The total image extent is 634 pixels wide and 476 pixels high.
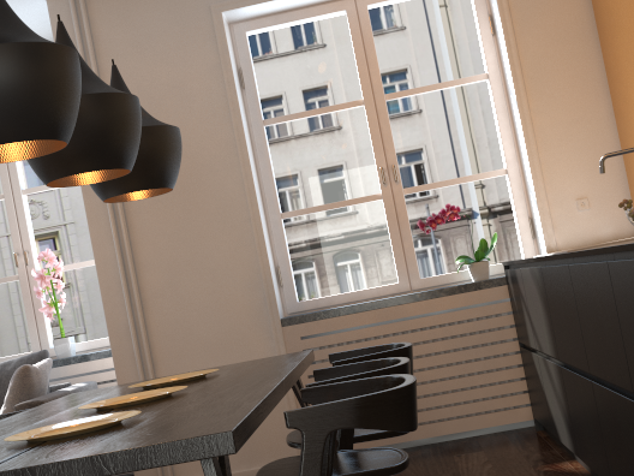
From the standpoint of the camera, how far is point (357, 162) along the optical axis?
56791mm

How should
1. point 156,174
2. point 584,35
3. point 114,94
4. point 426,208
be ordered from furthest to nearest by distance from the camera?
point 426,208, point 584,35, point 156,174, point 114,94

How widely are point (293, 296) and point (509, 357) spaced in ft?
3.98

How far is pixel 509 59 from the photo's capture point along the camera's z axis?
18.5 feet

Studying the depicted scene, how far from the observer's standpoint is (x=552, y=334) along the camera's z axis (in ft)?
14.2

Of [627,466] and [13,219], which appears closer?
[627,466]

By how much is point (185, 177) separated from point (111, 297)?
77 centimetres

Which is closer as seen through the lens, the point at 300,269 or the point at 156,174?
the point at 156,174

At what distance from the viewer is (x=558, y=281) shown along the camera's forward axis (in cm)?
393

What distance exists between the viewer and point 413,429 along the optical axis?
2456mm

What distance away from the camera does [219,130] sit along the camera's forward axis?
572 cm

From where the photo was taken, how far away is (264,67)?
57.9 metres

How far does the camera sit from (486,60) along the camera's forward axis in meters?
5.88

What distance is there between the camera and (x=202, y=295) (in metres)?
5.69

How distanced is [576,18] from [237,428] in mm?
4089

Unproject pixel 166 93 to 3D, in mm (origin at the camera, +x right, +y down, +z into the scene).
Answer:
(-818, -783, 5741)

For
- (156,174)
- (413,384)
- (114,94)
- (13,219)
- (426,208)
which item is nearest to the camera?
(413,384)

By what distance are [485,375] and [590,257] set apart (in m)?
2.28

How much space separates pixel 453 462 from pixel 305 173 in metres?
52.4

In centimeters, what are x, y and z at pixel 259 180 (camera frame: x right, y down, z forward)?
(-32, -32, 594)

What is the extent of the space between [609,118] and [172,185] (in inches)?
103

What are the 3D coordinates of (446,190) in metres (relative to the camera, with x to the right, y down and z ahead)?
(6.69, -2.45, 55.86)

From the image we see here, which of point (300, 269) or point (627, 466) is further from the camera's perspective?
point (300, 269)
